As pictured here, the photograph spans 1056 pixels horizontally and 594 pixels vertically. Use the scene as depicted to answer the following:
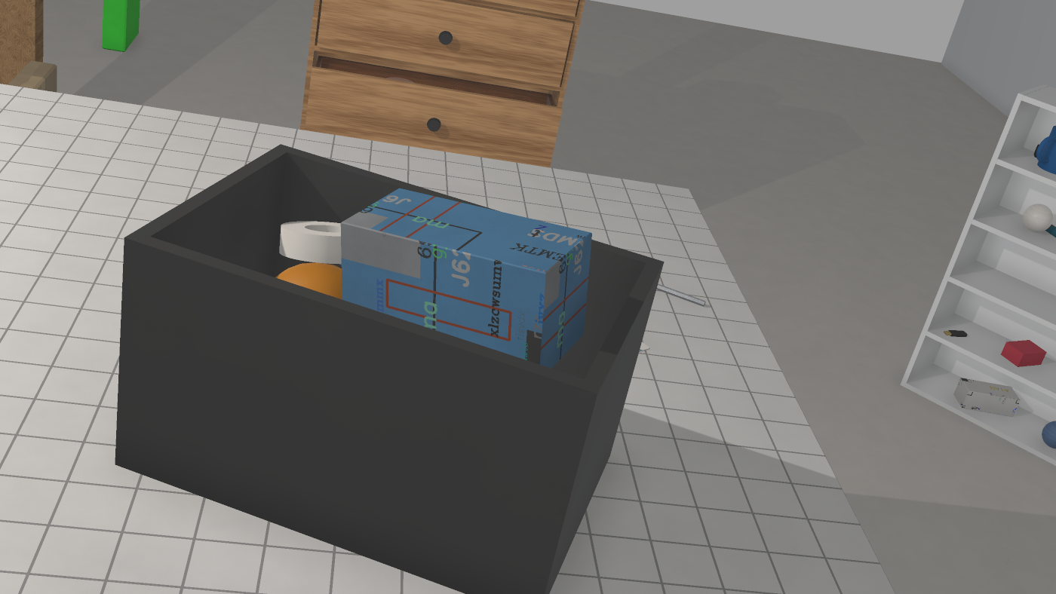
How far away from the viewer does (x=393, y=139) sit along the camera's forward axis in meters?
2.351

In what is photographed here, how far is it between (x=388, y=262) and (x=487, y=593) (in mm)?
216

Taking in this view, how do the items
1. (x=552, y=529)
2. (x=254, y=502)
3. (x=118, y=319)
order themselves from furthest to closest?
(x=118, y=319)
(x=254, y=502)
(x=552, y=529)

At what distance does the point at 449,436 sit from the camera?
69.6cm

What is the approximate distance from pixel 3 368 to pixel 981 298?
217.7 centimetres

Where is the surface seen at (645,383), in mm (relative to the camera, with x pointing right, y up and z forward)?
(101, -75, 1015)

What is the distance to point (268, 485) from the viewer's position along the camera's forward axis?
0.753 meters

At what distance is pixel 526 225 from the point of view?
0.744m

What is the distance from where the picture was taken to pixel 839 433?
232.6 centimetres

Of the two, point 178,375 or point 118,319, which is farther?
point 118,319

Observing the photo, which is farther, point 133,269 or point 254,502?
point 254,502

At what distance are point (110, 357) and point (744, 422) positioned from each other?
512 millimetres

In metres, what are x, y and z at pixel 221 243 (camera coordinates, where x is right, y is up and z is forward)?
(-0.212, 0.037, 0.812)

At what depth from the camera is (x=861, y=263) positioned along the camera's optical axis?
312.3 cm

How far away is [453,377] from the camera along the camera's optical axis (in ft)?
2.227

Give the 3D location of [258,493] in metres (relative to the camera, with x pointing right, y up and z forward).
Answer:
(-0.174, -0.127, 0.758)

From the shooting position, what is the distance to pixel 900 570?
1970 mm

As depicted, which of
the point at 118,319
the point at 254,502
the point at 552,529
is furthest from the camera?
the point at 118,319

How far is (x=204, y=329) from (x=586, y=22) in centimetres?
429.3

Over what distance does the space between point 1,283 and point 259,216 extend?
0.834 feet

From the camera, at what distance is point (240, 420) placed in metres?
0.738

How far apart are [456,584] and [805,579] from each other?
0.252m
